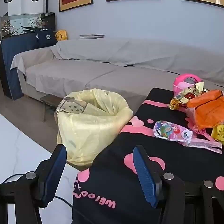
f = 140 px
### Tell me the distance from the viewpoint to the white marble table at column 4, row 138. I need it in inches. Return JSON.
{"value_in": 19}

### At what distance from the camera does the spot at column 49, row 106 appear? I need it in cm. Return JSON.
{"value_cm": 129}

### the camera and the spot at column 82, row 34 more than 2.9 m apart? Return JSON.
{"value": false}

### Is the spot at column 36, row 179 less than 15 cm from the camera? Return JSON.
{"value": true}

